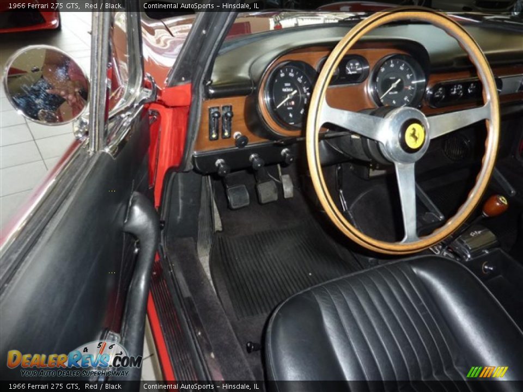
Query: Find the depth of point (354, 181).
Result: 165.0 centimeters.
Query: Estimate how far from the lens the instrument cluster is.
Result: 115.2 centimeters.
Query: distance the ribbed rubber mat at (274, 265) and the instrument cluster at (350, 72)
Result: 53.6 centimeters.
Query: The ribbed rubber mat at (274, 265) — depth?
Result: 144.4 centimeters.
